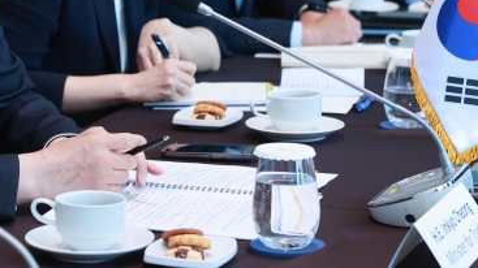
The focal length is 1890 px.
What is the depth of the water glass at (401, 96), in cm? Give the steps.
Edge pixels: (392, 56), (409, 128)
Real size: about 11.4 cm
Apparent size = sqrt((409 - 392)^2 + (128 - 56)^2) = 74 px
Distance from the camera = focal length * real size / apparent size = 1890 * 11.4 / 74 = 291.2 cm
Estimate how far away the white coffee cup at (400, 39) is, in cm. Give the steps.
Edge pixels: (384, 39), (417, 38)
Real size: about 6.2 cm
Apparent size = sqrt((417 - 384)^2 + (39 - 38)^2) = 33 px
Distance from the camera = focal length * real size / apparent size = 1890 * 6.2 / 33 = 355.1 cm
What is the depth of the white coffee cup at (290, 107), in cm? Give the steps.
Edge pixels: (266, 106), (321, 106)
Real size: about 8.4 cm
Apparent size = 321 - 266 = 55 px
Distance from the camera = focal length * real size / apparent size = 1890 * 8.4 / 55 = 288.7 cm
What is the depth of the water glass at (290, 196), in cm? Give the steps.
Edge pixels: (286, 142), (286, 250)
Real size: about 13.5 cm
Apparent size = 250 - 142 = 108 px
Distance from the camera = focal length * real size / apparent size = 1890 * 13.5 / 108 = 236.2 cm
